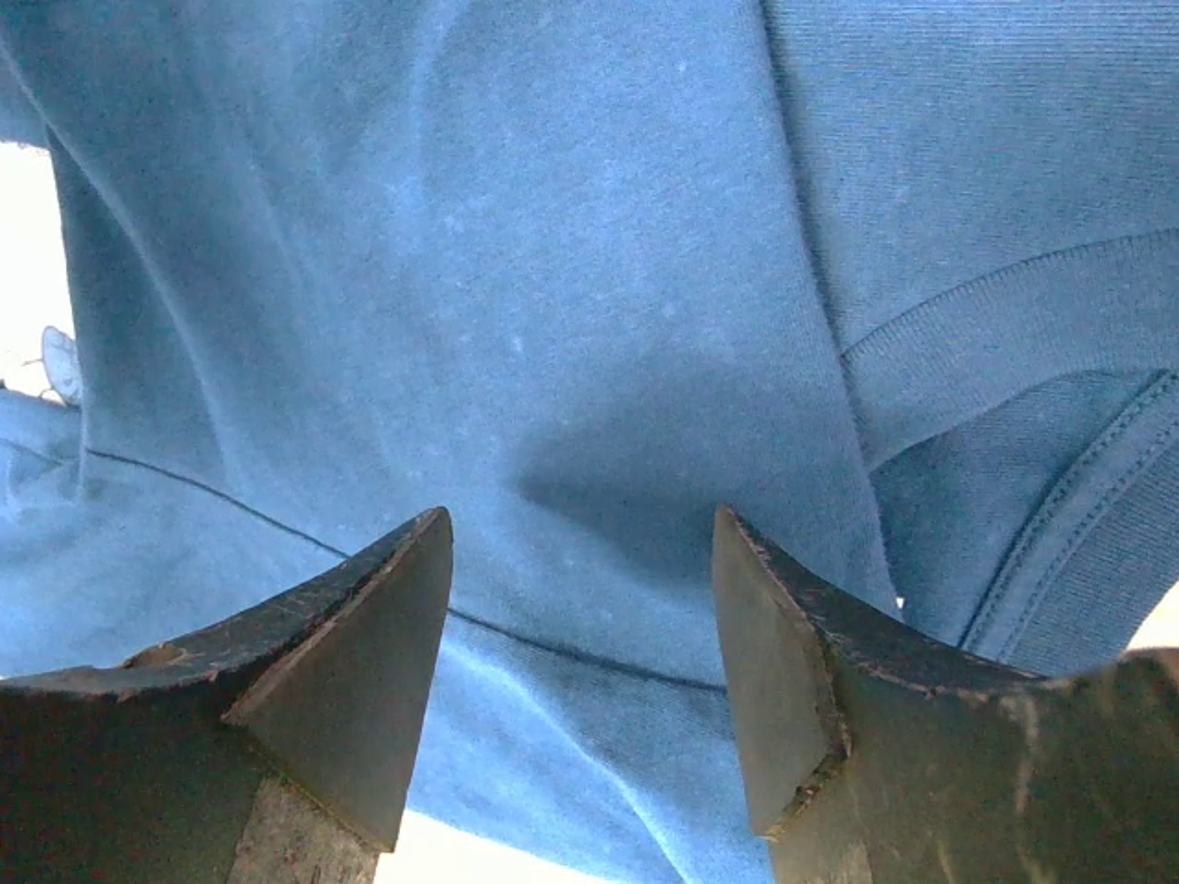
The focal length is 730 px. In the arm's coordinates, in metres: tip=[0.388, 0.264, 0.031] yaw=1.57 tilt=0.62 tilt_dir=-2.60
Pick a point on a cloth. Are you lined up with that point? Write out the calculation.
Cloth: at (579, 275)
Spot straight below the gripper: (598, 505)
Error right in the picture ≈ -0.005 m
Error up in the picture ≈ 0.050 m
Picture right, in the arm's axes = (cos(yaw), sin(yaw)) = (cos(1.57), sin(1.57)) = (0.001, 1.000)
Picture up, in the arm's axes = (-sin(yaw), cos(yaw)) = (-1.000, 0.001)
Move = error right * picture right + error up * picture up = -0.005 * (0.001, 1.000) + 0.050 * (-1.000, 0.001) = (-0.050, -0.005) m
Target = tip + move = (0.388, 0.264) + (-0.050, -0.005) = (0.338, 0.259) m
Distance to move = sqrt((-0.050)^2 + (-0.005)^2) = 0.050 m
Lined up (within 0.02 m)? 0.050 >= 0.02, so no
